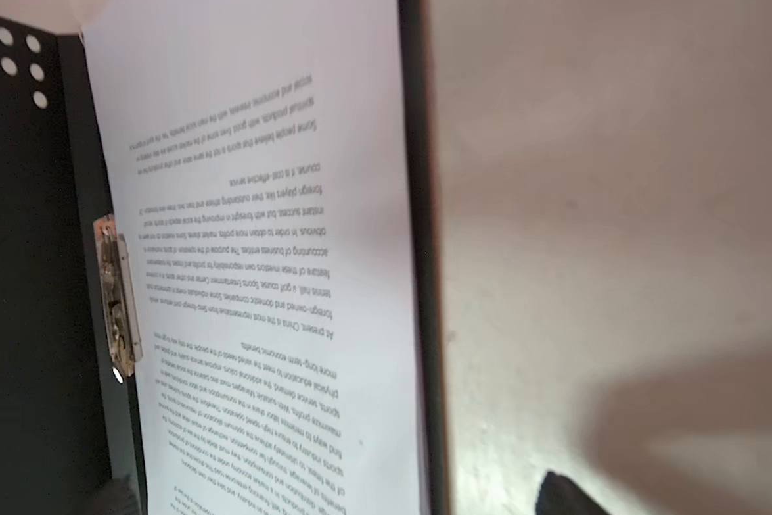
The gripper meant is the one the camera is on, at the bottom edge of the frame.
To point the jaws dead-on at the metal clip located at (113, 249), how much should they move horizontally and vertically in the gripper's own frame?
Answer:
13.5 cm to the left; 3.7 cm down
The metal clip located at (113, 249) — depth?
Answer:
Roughly 27.8 cm
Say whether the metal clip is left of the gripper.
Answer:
Yep
